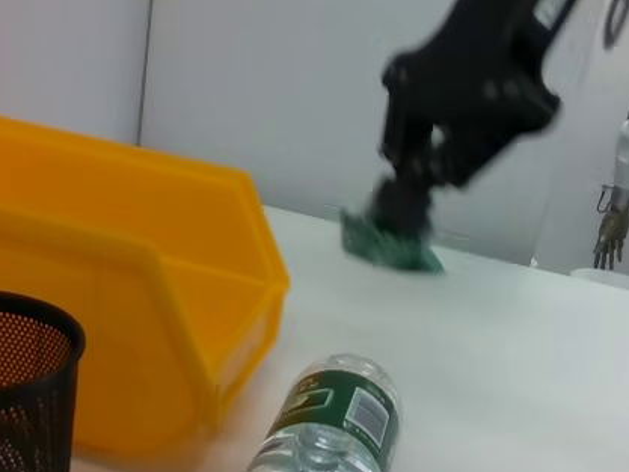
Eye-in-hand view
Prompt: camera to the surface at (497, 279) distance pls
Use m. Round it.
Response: I'd estimate 0.77 m.

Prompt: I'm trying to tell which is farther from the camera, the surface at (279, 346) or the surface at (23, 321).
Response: The surface at (279, 346) is more distant.

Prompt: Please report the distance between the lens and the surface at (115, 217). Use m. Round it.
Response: Maybe 0.54 m.

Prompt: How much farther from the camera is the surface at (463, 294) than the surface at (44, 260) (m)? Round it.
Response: 0.32 m, approximately.

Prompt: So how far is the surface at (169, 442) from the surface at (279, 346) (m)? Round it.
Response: About 0.17 m, straight-line.

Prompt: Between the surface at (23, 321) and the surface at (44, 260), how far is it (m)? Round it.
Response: It comes to 0.05 m.

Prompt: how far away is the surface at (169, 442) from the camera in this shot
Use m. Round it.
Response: I'd estimate 0.43 m.

